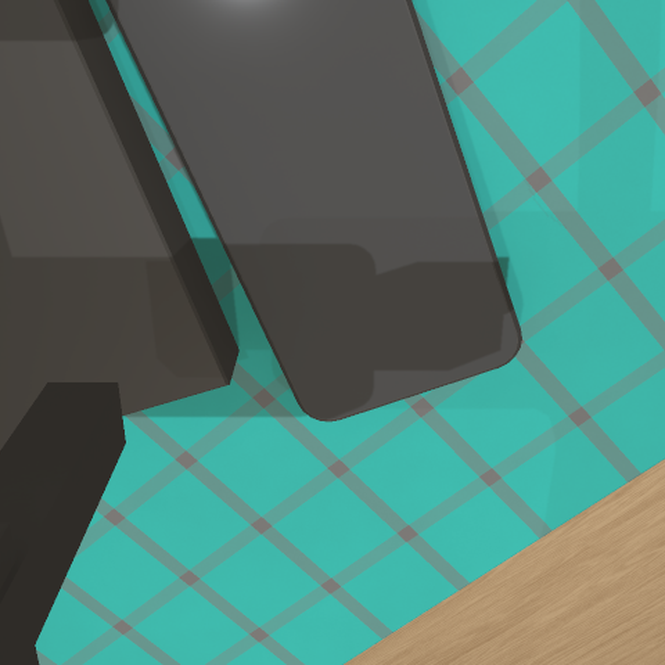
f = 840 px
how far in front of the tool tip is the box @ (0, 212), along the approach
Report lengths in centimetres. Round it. 8
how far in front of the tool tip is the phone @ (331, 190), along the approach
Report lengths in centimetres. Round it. 9
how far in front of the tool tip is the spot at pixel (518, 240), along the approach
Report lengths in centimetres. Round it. 10
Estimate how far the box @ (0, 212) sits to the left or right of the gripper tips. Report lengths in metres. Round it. left by 0.10
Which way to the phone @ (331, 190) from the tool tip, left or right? left
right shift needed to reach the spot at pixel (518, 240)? Yes
